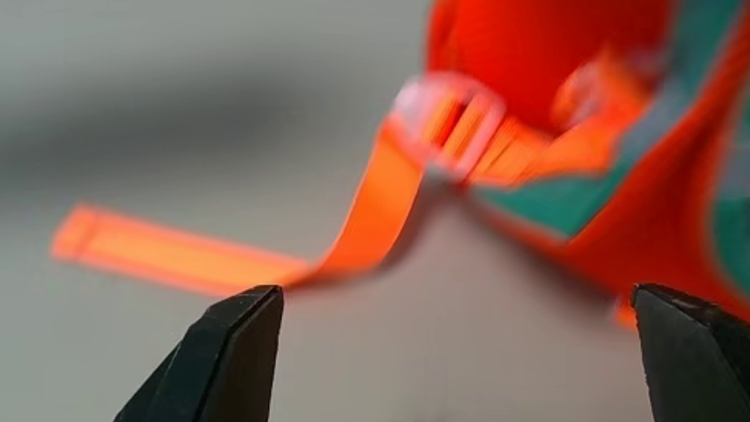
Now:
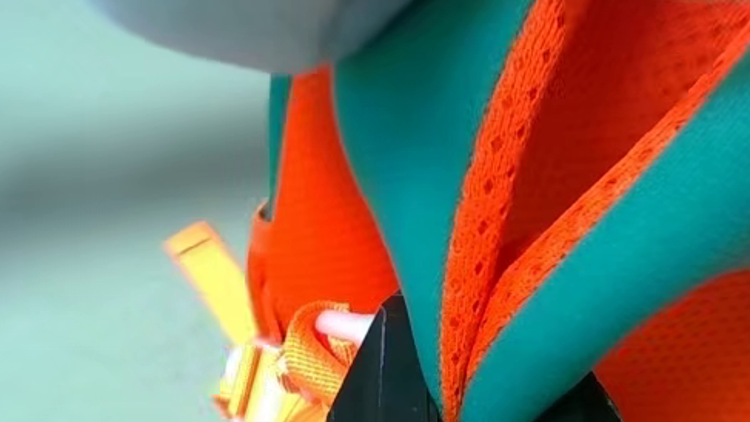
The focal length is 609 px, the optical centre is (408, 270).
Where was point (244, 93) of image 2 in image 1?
[145, 21]
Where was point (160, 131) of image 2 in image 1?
[51, 68]
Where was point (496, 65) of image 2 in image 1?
out of view
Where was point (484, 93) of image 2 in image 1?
out of view
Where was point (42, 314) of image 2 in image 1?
out of view
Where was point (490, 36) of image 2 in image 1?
out of view
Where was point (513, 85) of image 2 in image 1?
out of view
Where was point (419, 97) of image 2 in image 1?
out of view
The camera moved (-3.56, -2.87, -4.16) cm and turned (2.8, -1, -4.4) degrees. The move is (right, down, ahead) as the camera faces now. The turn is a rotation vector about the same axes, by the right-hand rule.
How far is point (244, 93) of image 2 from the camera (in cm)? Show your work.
In image 1: (145, 21)
Lens distortion: small
Without the rotation = (145, 21) rotated by (-2.8, 1, 4.4) degrees = (181, 38)
Disparity in x = 181 - 244 = -63 px
Pixels from centre = 181 - 408 = -227 px
Depth = (focal length * move right - pixels from centre * move ahead) / disparity = (609 * (-3.56) - (-227) * (-4.16)) / (-63) = (-2168.04 - 944.32) / (-63) = -3112.36 / (-63) = 49.4 cm
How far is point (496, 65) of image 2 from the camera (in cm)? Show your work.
In image 1: out of view, so can't triangulate
Depth by eye ~ 7.7 cm
